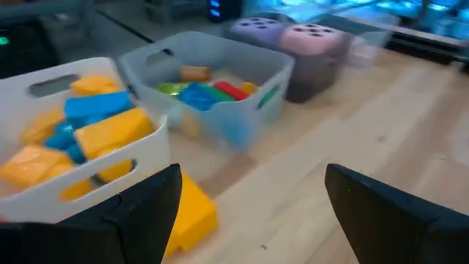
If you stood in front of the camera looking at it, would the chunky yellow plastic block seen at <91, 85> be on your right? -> Yes.
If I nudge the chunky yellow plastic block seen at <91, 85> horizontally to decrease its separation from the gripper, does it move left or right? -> Right.
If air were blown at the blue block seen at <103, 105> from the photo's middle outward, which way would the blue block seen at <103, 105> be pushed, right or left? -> Left.
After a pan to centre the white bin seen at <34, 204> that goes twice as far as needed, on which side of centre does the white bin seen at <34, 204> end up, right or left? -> Right.
